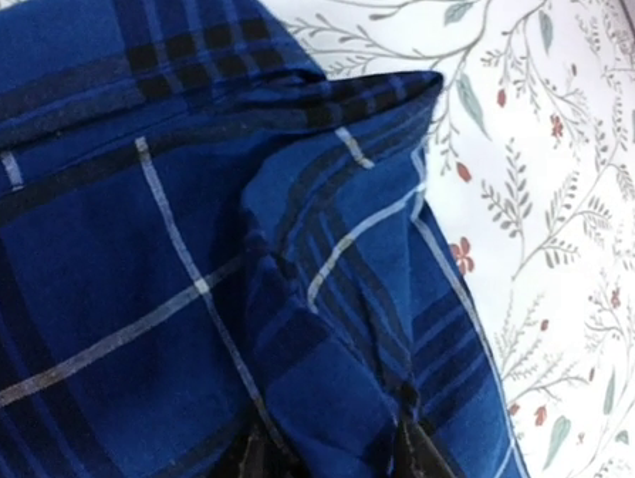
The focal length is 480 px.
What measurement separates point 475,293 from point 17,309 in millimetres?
168

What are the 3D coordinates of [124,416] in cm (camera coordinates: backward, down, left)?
(-10.9, 4.5, 4.8)

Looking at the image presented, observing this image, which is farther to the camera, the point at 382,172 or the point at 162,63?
the point at 382,172

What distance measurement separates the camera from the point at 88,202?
10.6 cm

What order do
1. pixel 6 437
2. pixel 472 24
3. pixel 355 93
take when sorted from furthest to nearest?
pixel 472 24 → pixel 355 93 → pixel 6 437

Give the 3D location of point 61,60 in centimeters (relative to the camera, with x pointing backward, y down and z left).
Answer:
(-9.6, -4.0, 5.9)

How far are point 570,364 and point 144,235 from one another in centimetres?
22.3

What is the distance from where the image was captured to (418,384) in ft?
0.545

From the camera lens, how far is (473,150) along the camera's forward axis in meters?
0.202

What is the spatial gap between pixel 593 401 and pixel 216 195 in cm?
24.5

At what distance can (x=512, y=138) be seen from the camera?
0.216m

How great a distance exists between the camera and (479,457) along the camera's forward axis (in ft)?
0.558

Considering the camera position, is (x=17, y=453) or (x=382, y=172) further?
(x=382, y=172)

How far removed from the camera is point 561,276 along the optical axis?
0.229 metres

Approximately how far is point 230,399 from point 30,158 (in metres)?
0.079

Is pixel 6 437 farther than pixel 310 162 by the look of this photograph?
No

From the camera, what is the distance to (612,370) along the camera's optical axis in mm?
254

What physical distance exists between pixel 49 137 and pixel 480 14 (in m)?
0.204

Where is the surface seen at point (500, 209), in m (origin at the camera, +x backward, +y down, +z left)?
(-0.208, -0.012, -0.083)

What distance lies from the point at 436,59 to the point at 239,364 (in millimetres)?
150

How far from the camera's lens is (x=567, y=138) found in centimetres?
24.1

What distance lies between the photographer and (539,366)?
0.711 feet

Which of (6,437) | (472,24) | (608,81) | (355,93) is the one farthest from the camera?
(608,81)
